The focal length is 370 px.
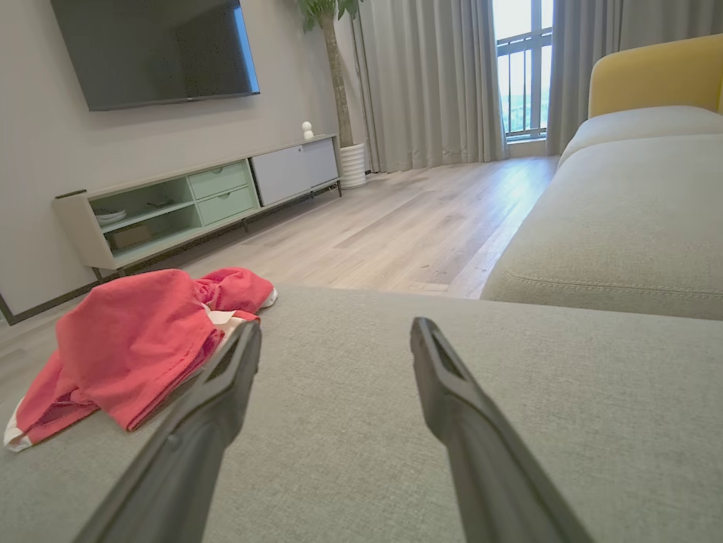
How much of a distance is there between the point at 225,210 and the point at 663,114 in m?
2.221

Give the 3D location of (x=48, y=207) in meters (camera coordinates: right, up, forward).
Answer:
(-1.580, 0.329, 1.751)

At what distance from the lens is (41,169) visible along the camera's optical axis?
67.56 inches

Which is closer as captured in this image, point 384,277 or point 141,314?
point 141,314

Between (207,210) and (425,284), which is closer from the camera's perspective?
(425,284)

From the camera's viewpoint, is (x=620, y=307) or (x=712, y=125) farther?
(x=712, y=125)

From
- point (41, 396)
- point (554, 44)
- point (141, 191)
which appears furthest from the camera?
point (554, 44)

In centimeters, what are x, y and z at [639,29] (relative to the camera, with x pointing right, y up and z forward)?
(191.2, 166.5, 274.3)

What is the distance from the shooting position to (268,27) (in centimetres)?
290.5

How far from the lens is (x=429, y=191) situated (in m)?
2.772

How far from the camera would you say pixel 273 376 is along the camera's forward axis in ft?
1.027

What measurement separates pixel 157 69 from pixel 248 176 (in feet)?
2.508

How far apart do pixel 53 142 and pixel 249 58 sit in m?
1.449

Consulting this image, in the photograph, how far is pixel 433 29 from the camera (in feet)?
11.158

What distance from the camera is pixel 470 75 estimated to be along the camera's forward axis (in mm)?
3399

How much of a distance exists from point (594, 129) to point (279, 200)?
179.7cm

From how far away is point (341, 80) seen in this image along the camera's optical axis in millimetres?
3248

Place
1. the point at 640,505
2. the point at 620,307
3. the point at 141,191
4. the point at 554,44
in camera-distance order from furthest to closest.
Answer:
the point at 554,44
the point at 141,191
the point at 620,307
the point at 640,505

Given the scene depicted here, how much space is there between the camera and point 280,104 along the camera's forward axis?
10.011ft

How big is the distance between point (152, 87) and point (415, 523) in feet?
8.363

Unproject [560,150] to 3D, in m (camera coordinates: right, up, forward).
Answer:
(1.626, 0.986, 3.240)

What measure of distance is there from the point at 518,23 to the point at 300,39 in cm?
179.2

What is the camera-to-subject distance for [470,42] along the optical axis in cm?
330.5
